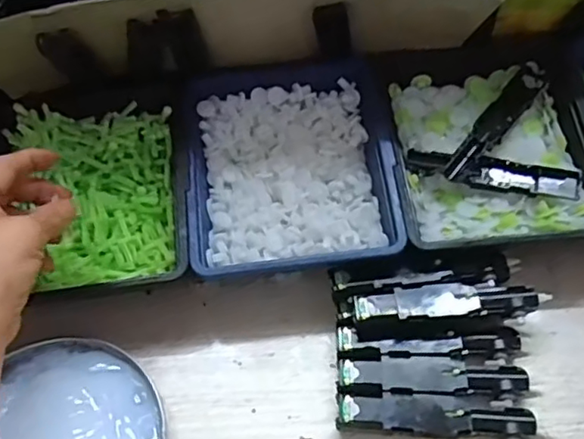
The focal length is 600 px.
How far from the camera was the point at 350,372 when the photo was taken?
388 mm

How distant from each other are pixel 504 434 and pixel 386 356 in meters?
0.083

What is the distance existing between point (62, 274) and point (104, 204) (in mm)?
59

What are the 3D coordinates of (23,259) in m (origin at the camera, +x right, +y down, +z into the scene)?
(-0.143, 0.022, 0.318)

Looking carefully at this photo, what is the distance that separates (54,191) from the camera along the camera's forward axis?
389 millimetres

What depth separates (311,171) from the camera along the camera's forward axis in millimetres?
446

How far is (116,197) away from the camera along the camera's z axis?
0.445 meters

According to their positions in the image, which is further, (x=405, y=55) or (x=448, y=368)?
(x=405, y=55)

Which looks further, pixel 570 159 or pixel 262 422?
pixel 570 159

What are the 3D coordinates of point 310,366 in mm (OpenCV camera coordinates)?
(13, 101, 409)

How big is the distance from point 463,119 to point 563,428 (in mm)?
224

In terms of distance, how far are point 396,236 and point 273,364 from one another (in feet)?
0.399

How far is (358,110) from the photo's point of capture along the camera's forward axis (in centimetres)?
45.6

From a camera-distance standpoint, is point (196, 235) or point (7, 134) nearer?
point (196, 235)

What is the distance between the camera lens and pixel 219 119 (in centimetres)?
45.5

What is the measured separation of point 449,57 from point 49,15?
0.941ft

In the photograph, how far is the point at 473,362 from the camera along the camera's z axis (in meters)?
0.391

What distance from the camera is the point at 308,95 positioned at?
465mm

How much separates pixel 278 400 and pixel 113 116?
0.243m

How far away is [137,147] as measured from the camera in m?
0.456

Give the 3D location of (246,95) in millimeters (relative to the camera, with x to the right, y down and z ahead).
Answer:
(-35, -95, 460)
